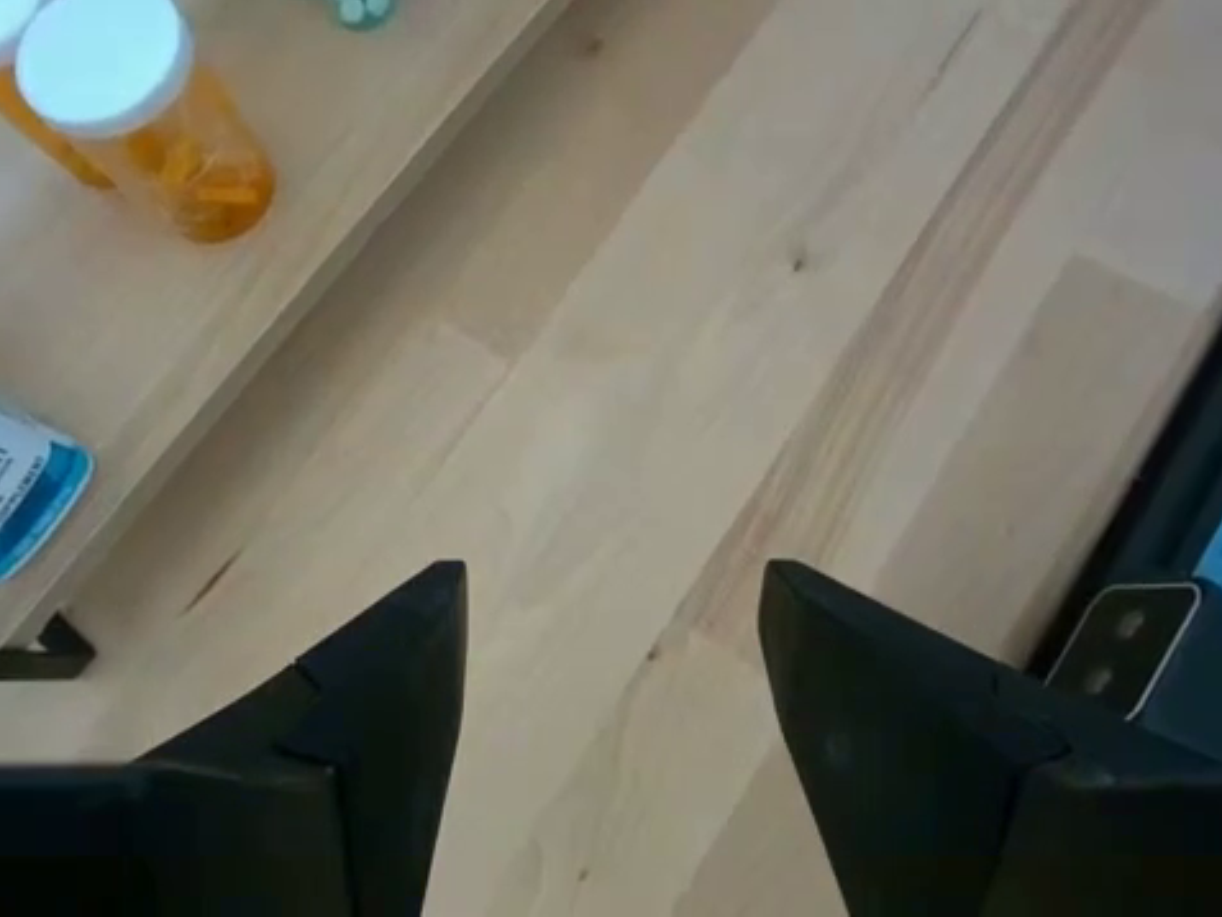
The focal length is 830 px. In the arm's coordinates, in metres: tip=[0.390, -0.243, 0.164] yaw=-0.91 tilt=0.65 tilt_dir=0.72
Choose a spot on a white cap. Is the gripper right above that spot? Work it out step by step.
White cap: at (103, 60)
Spot straight below the gripper: (592, 675)
Error right in the picture ~ -0.122 m
Error up in the picture ~ 0.147 m
Picture right, in the arm's axes = (cos(yaw), sin(yaw)) = (cos(-0.91), sin(-0.91)) = (0.614, -0.790)
Picture up, in the arm's axes = (-sin(yaw), cos(yaw)) = (0.790, 0.614)
Move = error right * picture right + error up * picture up = -0.122 * (0.614, -0.790) + 0.147 * (0.790, 0.614) = (0.041, 0.187) m
New position = tip + move = (0.390, -0.243) + (0.041, 0.187) = (0.431, -0.056) m
Distance to move = sqrt(0.041**2 + 0.187**2) = 0.191 m
Lined up (within 0.02 m)? 0.191 >= 0.02, so no
